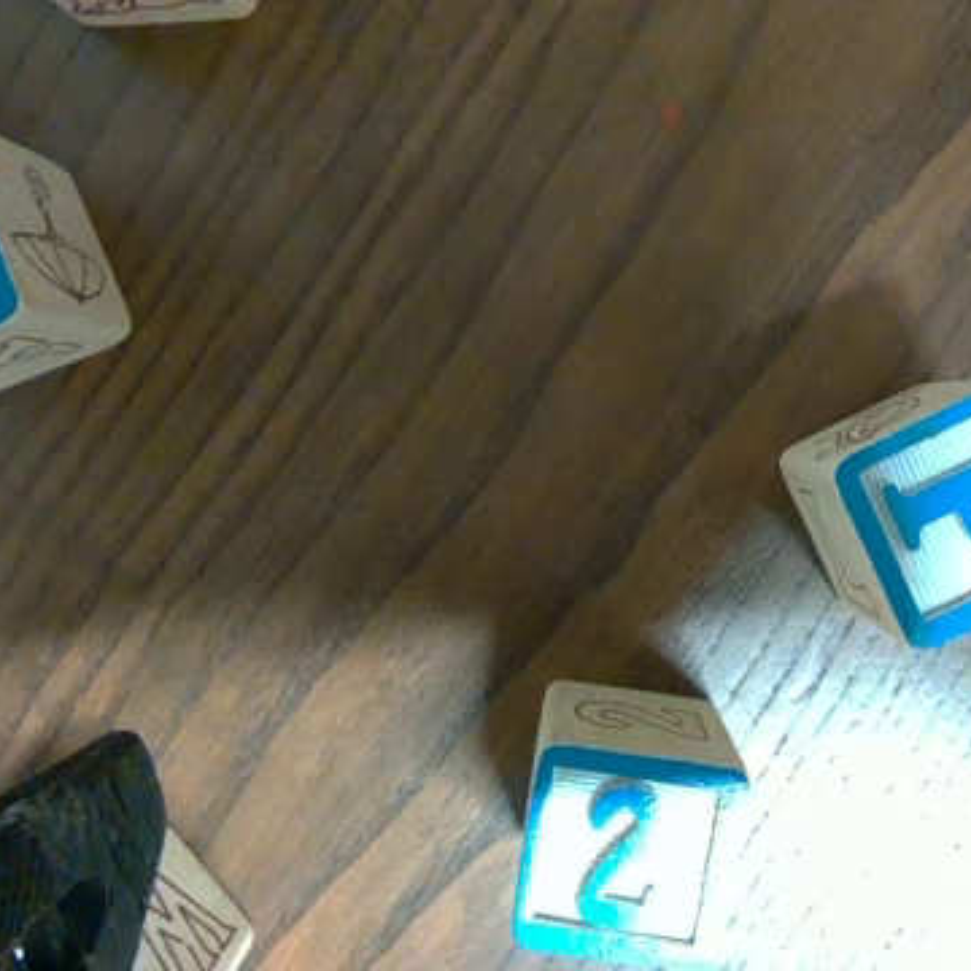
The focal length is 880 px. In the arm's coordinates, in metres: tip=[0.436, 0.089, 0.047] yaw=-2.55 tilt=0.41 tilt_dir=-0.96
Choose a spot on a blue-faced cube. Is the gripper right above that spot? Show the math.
Blue-faced cube: pixel (635, 780)
Going straight down, the gripper lands at: (589, 727)
Gap right in the picture ≈ 0.006 m
Gap up in the picture ≈ -0.007 m
Picture right, in the arm's axes = (cos(yaw), sin(yaw)) = (cos(-2.55), sin(-2.55)) = (-0.830, -0.558)
Picture up, in the arm's axes = (-sin(yaw), cos(yaw)) = (0.558, -0.830)
Move = gap right × picture right + gap up × picture up = 0.006 × (-0.830, -0.558) + (-0.007) × (0.558, -0.830) = (-0.009, 0.002) m
Target = tip + move = (0.436, 0.089) + (-0.009, 0.002) = (0.427, 0.091) m
Length of the move = √((-0.009)² + 0.002²) = 0.009 m
Lined up (within 0.02 m)? 0.009 < 0.02, so yes
